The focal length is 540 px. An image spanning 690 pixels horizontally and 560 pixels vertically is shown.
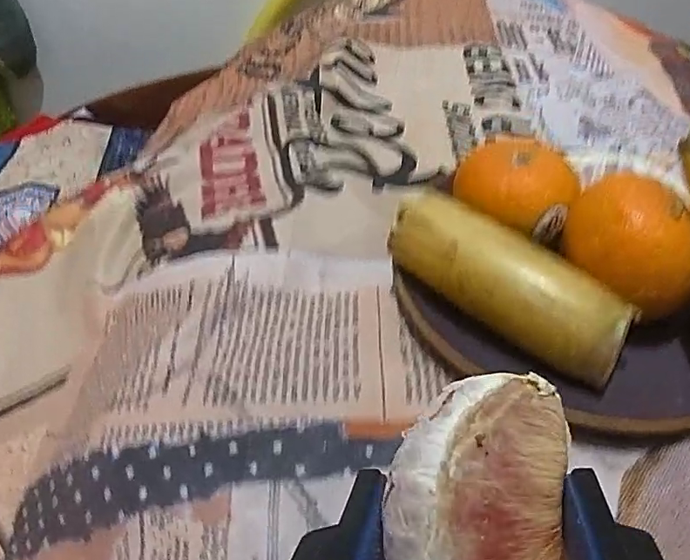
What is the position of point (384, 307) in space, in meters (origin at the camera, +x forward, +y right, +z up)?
(0.235, 0.017, -0.012)

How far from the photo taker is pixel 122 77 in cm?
142.3

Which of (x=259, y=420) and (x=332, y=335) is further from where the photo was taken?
(x=332, y=335)

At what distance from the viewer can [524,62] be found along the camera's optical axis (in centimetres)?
48.0

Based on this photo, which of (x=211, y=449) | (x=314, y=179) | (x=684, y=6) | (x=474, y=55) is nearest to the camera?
(x=211, y=449)

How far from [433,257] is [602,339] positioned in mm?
73

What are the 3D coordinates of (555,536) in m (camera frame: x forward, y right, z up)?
(0.100, 0.044, -0.056)

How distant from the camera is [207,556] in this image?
0.153 meters

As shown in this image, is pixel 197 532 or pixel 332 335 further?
pixel 332 335

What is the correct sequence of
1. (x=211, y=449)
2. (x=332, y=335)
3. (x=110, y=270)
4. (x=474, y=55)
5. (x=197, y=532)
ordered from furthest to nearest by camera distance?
1. (x=474, y=55)
2. (x=110, y=270)
3. (x=332, y=335)
4. (x=211, y=449)
5. (x=197, y=532)

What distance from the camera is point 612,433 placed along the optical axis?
0.570 feet

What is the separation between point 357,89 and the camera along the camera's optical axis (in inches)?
17.31

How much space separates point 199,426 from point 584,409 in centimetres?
14.2

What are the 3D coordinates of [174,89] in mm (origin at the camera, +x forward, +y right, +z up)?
(847, -303, 325)

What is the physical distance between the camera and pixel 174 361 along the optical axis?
21.6cm

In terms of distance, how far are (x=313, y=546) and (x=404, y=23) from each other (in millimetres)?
552

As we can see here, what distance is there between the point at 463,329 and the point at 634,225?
0.081 meters

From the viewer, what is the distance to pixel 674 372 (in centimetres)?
18.8

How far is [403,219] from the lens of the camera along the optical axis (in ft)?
0.720

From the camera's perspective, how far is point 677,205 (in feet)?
0.619

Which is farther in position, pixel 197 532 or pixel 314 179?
pixel 314 179

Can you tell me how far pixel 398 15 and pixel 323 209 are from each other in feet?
1.196

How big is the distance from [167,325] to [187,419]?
56 millimetres
